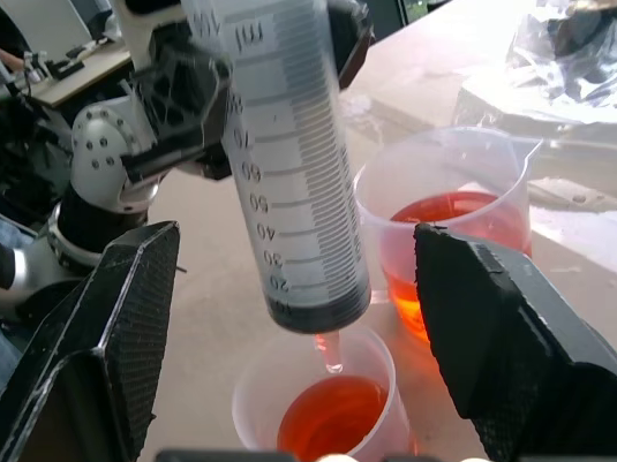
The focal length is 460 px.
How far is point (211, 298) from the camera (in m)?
0.412
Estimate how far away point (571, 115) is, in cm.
36.5
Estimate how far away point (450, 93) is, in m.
0.505
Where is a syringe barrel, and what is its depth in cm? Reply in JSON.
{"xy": [253, 2], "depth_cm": 13.7}
